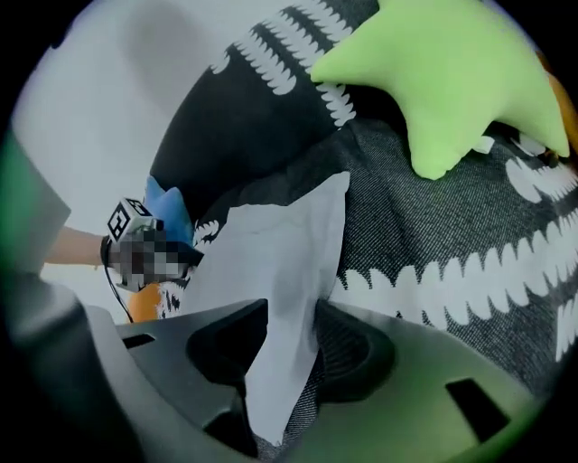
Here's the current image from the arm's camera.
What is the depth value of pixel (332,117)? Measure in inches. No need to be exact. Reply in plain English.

Close to 8 inches.

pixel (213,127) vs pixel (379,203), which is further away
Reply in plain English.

Pixel (213,127) is more distant.

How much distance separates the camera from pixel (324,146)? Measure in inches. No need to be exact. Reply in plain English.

9 inches.

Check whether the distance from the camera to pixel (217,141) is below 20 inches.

Yep

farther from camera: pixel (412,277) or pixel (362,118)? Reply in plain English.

Looks like pixel (362,118).

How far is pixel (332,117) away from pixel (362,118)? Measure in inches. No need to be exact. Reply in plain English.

~2 inches

